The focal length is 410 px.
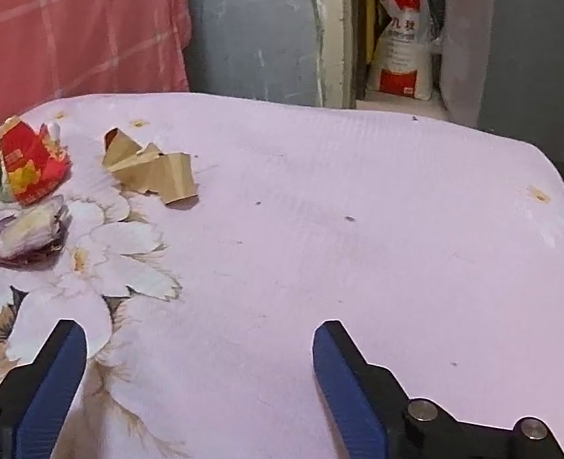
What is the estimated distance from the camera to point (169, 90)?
577mm

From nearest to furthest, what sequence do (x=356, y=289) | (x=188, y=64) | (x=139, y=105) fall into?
(x=356, y=289)
(x=139, y=105)
(x=188, y=64)

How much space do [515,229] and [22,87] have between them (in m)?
0.418

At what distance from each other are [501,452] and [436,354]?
0.069m

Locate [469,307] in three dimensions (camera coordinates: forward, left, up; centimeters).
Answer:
(14.9, -7.5, -3.0)

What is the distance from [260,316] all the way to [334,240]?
5.2 centimetres

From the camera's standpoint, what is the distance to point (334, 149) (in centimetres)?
24.5

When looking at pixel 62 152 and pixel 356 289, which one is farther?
pixel 62 152

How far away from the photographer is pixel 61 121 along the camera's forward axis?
0.872 ft

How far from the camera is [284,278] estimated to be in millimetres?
163

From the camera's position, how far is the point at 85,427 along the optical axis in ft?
0.349

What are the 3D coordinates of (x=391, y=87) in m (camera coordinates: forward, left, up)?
(1.491, -0.441, 0.534)

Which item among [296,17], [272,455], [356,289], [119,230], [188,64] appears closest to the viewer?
[272,455]

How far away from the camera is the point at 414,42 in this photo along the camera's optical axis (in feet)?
4.501

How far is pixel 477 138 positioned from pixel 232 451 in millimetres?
246

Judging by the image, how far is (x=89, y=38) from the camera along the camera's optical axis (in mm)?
397

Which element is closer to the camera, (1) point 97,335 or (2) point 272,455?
(2) point 272,455

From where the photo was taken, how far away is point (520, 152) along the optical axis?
24.9 cm

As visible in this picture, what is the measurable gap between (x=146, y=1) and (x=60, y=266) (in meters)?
0.454

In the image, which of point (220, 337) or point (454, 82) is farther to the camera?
point (454, 82)

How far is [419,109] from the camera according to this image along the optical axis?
1412 millimetres

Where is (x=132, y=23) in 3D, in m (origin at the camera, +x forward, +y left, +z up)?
(0.459, 0.182, 0.268)

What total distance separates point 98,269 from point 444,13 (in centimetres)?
153.3
